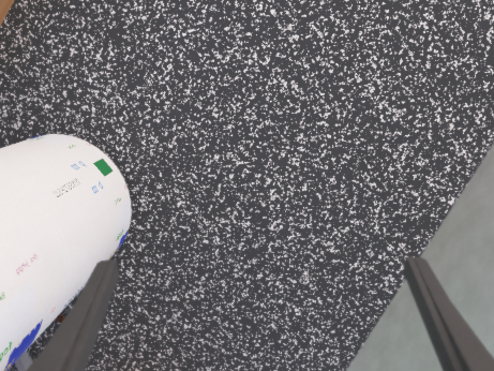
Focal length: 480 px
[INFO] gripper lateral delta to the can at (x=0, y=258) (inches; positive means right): -2.7
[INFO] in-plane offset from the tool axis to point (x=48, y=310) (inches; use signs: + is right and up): -2.6, -1.7
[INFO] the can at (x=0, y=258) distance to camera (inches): 5.0
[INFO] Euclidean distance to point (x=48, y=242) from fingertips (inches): 3.1
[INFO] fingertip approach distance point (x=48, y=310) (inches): 1.1
